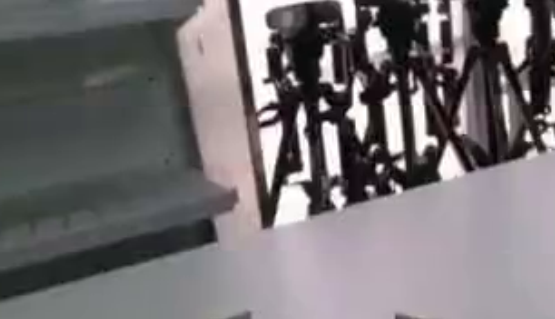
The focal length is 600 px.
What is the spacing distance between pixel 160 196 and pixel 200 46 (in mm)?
297

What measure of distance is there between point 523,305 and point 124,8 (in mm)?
803

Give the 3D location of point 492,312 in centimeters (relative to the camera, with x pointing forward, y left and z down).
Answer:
(41.4, -15.2, 10.8)

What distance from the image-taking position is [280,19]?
1.312 metres

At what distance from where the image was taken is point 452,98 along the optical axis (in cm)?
163.4

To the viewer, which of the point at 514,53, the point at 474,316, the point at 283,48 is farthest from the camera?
the point at 514,53

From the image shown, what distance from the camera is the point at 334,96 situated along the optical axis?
3.992 feet

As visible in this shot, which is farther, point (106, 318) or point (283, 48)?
point (283, 48)

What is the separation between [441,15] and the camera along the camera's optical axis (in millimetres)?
1647

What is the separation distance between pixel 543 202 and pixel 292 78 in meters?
0.784

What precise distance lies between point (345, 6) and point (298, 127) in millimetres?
538

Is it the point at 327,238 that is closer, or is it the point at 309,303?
the point at 309,303

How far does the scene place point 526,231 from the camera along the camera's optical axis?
0.552 m

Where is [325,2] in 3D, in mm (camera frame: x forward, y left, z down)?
(1189, -95, -307)

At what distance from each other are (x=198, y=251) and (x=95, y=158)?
0.796 meters

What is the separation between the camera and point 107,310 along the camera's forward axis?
0.518 m

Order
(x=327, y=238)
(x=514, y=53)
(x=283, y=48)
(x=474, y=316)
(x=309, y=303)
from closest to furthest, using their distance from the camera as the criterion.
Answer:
(x=474, y=316) < (x=309, y=303) < (x=327, y=238) < (x=283, y=48) < (x=514, y=53)

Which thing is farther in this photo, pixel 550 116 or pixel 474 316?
pixel 550 116

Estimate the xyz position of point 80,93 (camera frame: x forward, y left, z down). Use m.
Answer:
(1.328, 0.431, -0.144)

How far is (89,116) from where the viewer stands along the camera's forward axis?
1.340 meters

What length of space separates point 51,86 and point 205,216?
0.491m

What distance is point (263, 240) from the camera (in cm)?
63.8

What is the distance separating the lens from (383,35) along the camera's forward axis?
143.1 centimetres
